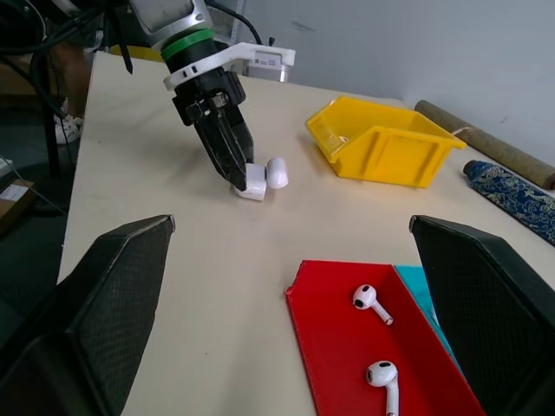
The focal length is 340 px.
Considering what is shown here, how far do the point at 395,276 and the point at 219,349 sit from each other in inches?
5.51

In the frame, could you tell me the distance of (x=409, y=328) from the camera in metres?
0.236

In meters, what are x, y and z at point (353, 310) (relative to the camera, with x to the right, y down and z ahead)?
(0.061, 0.080, 0.261)

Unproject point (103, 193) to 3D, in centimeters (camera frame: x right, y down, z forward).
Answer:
(-15.2, -1.2, 30.5)

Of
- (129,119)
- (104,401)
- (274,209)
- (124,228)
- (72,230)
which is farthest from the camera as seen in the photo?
(129,119)

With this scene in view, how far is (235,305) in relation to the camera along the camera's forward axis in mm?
238

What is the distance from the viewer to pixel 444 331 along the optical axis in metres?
0.082

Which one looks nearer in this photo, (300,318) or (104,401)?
(104,401)

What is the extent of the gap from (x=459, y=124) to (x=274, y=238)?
722 mm

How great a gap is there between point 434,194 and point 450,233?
1.495ft

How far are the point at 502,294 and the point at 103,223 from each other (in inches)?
10.95

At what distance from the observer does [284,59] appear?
0.301 m

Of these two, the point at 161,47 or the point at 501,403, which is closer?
the point at 501,403

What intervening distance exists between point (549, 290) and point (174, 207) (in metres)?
0.289

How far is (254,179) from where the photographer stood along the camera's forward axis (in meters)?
0.351

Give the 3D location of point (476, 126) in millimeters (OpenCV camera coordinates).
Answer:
(512, -203, 852)

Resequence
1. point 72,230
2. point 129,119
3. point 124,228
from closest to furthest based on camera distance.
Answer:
point 124,228
point 72,230
point 129,119

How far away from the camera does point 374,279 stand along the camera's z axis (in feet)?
0.881

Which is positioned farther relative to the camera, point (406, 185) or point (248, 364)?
point (406, 185)

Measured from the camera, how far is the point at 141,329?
7.5 cm

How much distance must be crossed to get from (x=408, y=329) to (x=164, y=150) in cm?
31.5

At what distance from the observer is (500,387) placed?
63 millimetres

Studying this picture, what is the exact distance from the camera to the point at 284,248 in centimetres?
30.5
